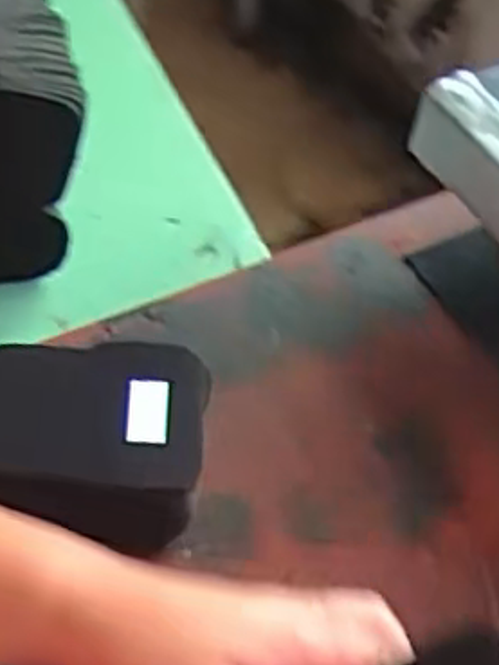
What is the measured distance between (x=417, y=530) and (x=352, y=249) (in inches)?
8.62

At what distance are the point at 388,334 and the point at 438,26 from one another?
1374mm

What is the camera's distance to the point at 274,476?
0.654 meters

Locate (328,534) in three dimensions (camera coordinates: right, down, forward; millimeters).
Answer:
(48, 123, 641)

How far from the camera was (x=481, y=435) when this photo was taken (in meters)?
0.674

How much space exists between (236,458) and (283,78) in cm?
164.6

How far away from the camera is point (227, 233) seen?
34.07 inches

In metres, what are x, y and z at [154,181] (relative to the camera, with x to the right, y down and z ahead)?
(-0.080, -0.126, 0.879)

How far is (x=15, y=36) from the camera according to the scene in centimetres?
71.9

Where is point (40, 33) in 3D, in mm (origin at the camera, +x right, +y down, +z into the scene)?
(-145, -207, 731)

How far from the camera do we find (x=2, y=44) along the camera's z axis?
713 millimetres

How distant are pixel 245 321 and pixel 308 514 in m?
0.143

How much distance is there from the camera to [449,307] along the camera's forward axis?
74.7 cm

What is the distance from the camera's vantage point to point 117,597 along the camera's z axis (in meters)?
0.390

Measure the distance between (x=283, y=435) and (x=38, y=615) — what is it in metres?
0.301

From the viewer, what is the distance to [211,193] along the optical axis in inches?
34.61

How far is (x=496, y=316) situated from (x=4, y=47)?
383 mm

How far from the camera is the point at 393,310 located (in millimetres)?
733
